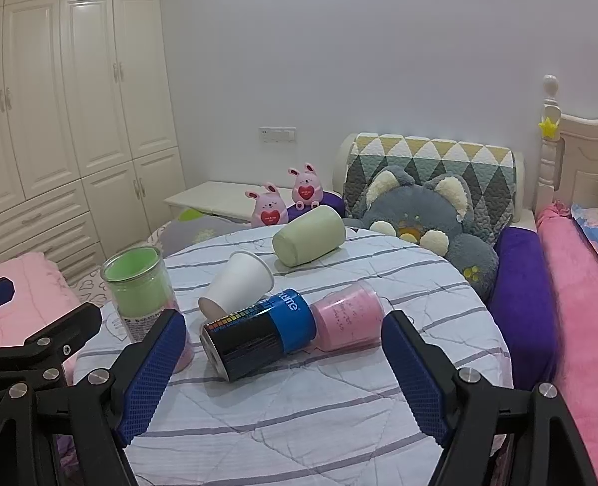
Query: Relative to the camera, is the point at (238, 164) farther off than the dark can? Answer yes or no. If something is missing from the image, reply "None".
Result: Yes
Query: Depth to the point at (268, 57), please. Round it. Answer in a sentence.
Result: In this image, the depth of the point at (268, 57) is roughly 1.4 m.
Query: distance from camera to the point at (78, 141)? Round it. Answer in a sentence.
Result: Seen from the camera, the point at (78, 141) lies at a depth of 1.4 m.
